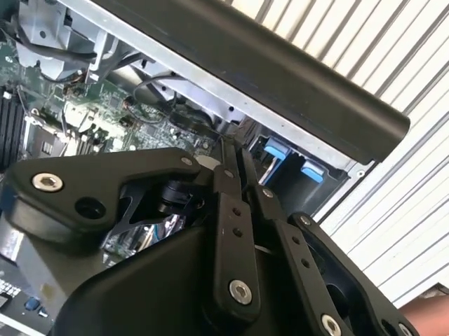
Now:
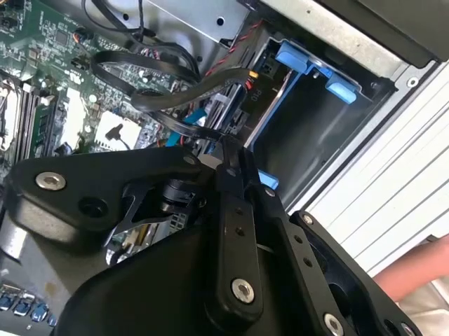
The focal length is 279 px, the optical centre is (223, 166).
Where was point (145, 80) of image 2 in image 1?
[175, 137]
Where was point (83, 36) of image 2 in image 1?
[130, 102]
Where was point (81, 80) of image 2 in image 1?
[125, 133]
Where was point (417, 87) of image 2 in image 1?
[364, 177]
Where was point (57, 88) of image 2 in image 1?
[106, 137]
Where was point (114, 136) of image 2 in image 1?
hidden
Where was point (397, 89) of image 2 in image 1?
[350, 177]
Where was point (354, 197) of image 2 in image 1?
[355, 244]
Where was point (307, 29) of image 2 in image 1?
[282, 135]
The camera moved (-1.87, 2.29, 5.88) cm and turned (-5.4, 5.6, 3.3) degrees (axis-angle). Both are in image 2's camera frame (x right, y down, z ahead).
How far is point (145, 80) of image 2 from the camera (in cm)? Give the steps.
Match in image 1: (175, 137)
Lens distortion: small
Without the rotation = (175, 137) rotated by (5.4, -5.6, -3.3) degrees = (143, 113)
Disparity in y = 113 - 80 = 33 px
Pixels from centre = 113 - 166 = -53 px
Depth = (focal length · move down - pixels from centre · move ahead) / disparity = (279 · 2.29 - (-53) · 5.88) / 33 = (638.91 - (-311.64)) / 33 = 950.55 / 33 = 28.8 cm
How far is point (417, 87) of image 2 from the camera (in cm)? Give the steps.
Match in image 1: (364, 177)
Lens distortion: small
Without the rotation = (364, 177) rotated by (5.4, -5.6, -3.3) degrees = (331, 144)
Disparity in x = 331 - 417 = -86 px
Pixels from centre = 331 - 223 = 108 px
Depth = (focal length · move right - pixels from centre · move ahead) / disparity = (279 · (-1.87) - 108 · 5.88) / (-86) = (-521.73 - 635.04) / (-86) = -1156.77 / (-86) = 13.5 cm
